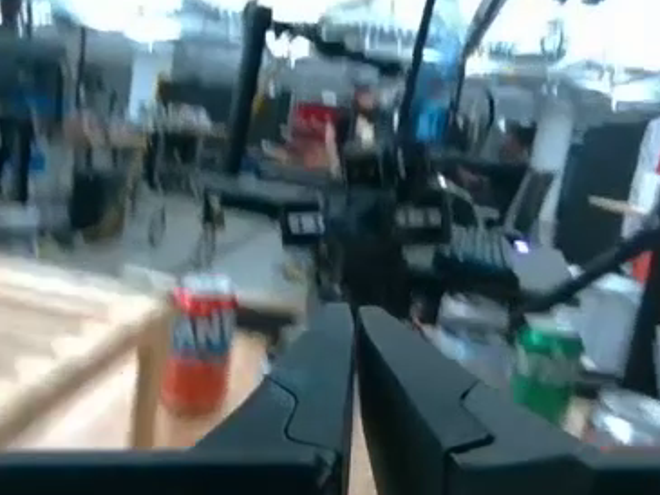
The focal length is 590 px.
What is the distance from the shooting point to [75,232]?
4.537 m

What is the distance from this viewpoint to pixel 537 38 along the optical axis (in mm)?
4467

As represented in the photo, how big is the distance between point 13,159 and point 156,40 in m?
1.485

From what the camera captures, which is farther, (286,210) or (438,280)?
(438,280)

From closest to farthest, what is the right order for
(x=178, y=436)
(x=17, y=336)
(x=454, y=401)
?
1. (x=454, y=401)
2. (x=17, y=336)
3. (x=178, y=436)

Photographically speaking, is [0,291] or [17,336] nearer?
[17,336]

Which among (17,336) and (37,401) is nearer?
(37,401)

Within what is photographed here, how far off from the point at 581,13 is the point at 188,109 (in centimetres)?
318.0

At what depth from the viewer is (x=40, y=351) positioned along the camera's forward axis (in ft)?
0.810

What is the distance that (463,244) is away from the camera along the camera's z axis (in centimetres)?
121.8

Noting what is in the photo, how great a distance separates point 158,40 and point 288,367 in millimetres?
5125

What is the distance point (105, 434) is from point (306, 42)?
103.0cm

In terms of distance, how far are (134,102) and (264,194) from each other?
4.078 m

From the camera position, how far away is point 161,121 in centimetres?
496.3

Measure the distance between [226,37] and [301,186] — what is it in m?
3.808

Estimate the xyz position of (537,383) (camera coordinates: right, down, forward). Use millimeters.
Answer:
(205, 135, 594)

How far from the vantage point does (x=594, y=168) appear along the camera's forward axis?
14.808 feet

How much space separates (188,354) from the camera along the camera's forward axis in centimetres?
53.2

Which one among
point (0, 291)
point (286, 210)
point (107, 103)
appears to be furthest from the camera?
point (107, 103)

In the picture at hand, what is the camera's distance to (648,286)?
747 millimetres

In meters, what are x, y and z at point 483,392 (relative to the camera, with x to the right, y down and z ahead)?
(0.018, 0.018, 0.072)

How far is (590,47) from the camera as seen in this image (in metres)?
4.386

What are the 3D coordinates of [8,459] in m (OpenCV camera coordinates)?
(-0.019, 0.013, 0.034)
